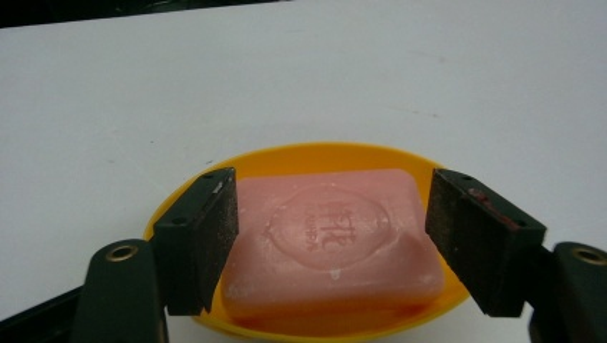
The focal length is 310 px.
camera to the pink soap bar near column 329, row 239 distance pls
Around 4.3in
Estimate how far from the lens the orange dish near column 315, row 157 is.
Around 5.4in
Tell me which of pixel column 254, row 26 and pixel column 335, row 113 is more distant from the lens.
Pixel column 254, row 26
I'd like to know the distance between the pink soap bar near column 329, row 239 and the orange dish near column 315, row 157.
Around 1.6in
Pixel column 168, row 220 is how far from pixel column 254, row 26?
Around 10.3in
